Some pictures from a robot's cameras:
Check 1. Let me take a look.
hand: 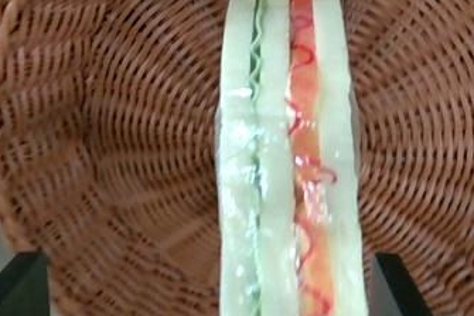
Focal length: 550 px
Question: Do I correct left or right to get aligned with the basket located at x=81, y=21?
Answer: Left.

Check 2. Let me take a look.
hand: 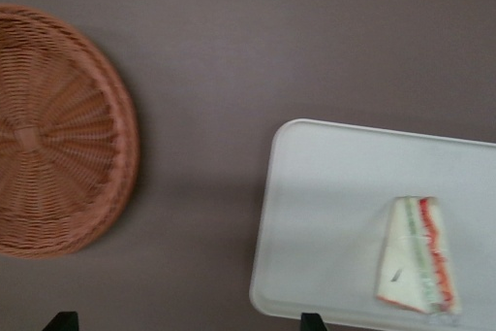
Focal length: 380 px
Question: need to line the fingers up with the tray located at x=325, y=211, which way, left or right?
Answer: Right.

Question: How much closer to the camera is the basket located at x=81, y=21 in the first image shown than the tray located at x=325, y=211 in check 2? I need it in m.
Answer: 0.22 m.

